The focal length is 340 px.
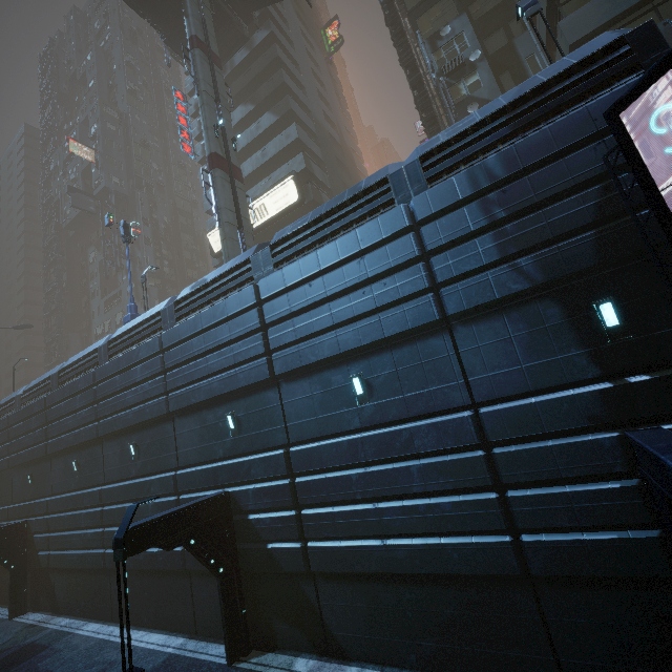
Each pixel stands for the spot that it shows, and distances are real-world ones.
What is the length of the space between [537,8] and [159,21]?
1234 inches

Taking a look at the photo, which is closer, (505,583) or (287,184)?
(505,583)

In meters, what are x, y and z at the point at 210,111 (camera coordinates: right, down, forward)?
(-7.40, -13.22, 19.81)

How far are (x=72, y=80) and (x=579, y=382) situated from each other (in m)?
84.8

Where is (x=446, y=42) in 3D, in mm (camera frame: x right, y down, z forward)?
(7001, -18547, 21234)

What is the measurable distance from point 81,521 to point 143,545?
11572 mm

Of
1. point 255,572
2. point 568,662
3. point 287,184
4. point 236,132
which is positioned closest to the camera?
point 568,662

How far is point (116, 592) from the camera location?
50.4 feet

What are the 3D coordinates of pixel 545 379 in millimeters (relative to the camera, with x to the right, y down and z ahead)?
(4756, 989, 7629)

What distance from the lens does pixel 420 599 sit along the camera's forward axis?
8.57 meters

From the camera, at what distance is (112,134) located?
47281 mm

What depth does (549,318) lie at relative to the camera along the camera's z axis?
7.70m

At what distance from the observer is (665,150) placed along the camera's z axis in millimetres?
6855

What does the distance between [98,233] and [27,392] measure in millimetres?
35785

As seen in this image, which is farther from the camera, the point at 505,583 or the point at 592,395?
the point at 505,583

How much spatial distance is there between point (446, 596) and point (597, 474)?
4669mm

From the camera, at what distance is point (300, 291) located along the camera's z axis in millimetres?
11211

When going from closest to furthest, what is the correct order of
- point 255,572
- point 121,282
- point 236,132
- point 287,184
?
point 255,572
point 287,184
point 236,132
point 121,282

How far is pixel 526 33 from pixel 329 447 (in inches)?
1046

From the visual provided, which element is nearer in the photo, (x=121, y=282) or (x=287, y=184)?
(x=287, y=184)

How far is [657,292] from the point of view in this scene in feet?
22.3

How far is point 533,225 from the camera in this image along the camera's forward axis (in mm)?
7852

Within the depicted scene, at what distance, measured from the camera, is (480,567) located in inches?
305
